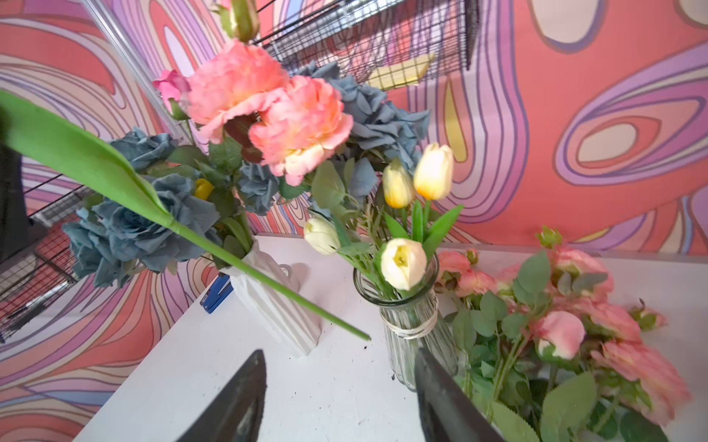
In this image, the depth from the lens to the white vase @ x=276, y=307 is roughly 41.5 cm.
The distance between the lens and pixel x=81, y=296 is 58.7 cm.
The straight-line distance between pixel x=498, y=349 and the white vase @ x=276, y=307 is 33.2 cm.
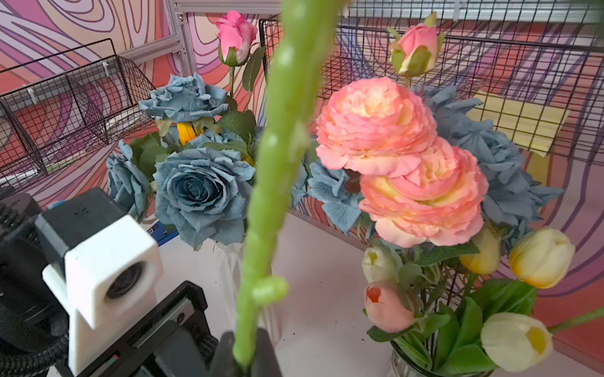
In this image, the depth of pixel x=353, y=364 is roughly 55.4 cm.
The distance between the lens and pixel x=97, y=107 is 64.2 cm.
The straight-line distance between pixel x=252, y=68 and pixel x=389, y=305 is 28.9 cm.
